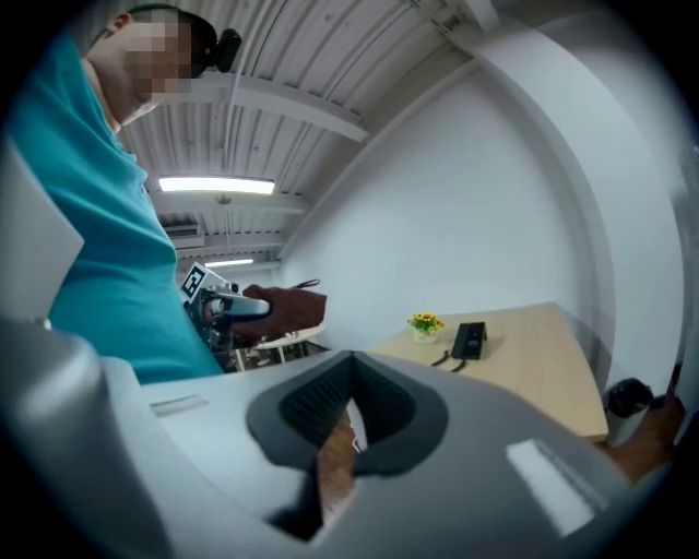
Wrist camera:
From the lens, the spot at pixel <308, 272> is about three hundred thirteen centimetres away.
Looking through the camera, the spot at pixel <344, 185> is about one hundred ninety-two centimetres away.
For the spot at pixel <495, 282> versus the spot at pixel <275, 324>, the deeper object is the spot at pixel <495, 282>.
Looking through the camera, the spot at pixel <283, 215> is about three hundred nineteen centimetres away.
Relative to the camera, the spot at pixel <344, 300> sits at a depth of two hundred twenty-nine centimetres.
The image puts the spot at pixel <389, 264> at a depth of one hundred fifty-eight centimetres.
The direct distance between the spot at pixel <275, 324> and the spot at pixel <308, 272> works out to two hundred ninety-six centimetres.
